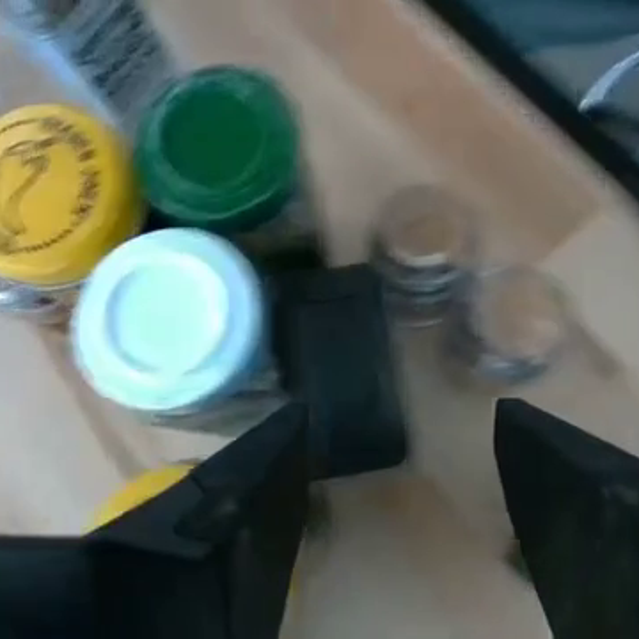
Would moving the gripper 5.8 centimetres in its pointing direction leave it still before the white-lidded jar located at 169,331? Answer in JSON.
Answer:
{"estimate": false}
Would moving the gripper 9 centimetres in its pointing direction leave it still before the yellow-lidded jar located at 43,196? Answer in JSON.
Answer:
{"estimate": false}
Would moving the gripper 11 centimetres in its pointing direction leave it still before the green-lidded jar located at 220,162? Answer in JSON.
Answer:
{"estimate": false}
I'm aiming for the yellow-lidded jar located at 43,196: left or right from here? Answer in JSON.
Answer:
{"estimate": "left"}
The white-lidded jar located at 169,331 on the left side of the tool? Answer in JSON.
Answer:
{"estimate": true}
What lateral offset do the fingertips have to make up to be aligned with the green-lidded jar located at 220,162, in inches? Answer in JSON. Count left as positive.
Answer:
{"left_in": 1.7}
